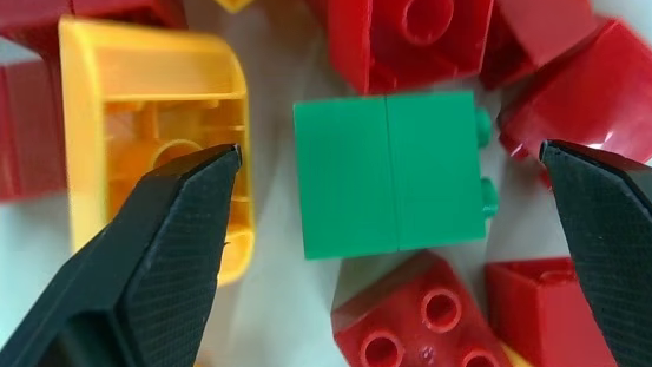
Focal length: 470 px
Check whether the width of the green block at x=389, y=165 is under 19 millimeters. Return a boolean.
false
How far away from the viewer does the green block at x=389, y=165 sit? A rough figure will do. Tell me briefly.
The camera is separated from the green block at x=389, y=165 by 0.10 meters.
